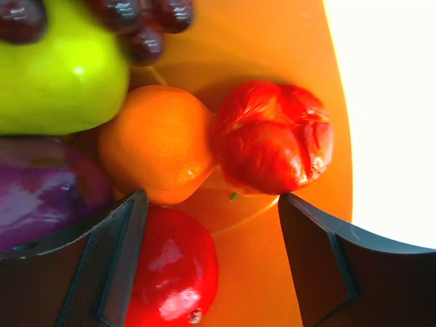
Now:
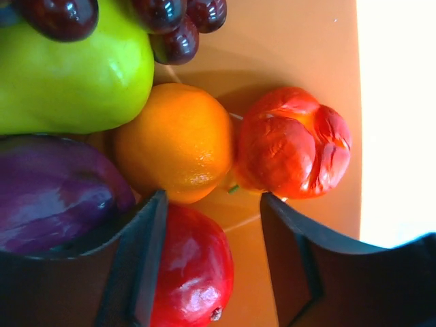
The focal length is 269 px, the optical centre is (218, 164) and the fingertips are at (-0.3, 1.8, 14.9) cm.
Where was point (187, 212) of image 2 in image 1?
[168, 212]
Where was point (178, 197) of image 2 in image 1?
[159, 196]
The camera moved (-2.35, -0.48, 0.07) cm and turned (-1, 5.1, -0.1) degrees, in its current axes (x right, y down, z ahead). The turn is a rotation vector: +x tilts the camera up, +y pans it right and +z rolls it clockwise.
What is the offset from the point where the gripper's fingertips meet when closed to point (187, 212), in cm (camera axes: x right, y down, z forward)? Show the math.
Match in image 1: (168, 212)
Lens distortion: small
Corrected for the turn = (168, 212) rotated by (1, -5.1, 0.1) degrees = (143, 208)
Disparity in x = 143 - 187 = -44 px
Pixels from centre = 143 - 218 = -75 px
Depth = (focal length * move right - pixels from centre * move ahead) / disparity = (269 * (-2.35) - (-75) * 0.07) / (-44) = (-632.15 - (-5.25)) / (-44) = -626.9 / (-44) = 14.2 cm
Right of the camera = (x - centre x) * depth / focal length = (187 - 218) * 14.2 / 269 = -1.6 cm
Down from the camera = (y - centre y) * depth / focal length = (212 - 164) * 14.2 / 269 = 2.5 cm
Offset = (right, down, depth) - fingertips = (-1.6, 2.5, 14.2) - (-0.3, 1.8, 14.9) = (-1.3, 0.7, -0.7) cm
Between the fingers? yes
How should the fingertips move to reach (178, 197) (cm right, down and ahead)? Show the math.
Match in image 1: (159, 196)
Lens distortion: small
Corrected for the turn = (159, 196) rotated by (1, -5.1, 0.1) degrees = (133, 192)
Disparity in x = 133 - 178 = -45 px
Pixels from centre = 133 - 218 = -85 px
Depth = (focal length * move right - pixels from centre * move ahead) / disparity = (269 * (-2.35) - (-85) * 0.07) / (-45) = (-632.15 - (-5.95)) / (-45) = -626.2 / (-45) = 13.9 cm
Right of the camera = (x - centre x) * depth / focal length = (178 - 218) * 13.9 / 269 = -2.1 cm
Down from the camera = (y - centre y) * depth / focal length = (197 - 164) * 13.9 / 269 = 1.7 cm
Offset = (right, down, depth) - fingertips = (-2.1, 1.7, 13.9) - (-0.3, 1.8, 14.9) = (-1.8, -0.1, -1.0) cm
Between the fingers? yes
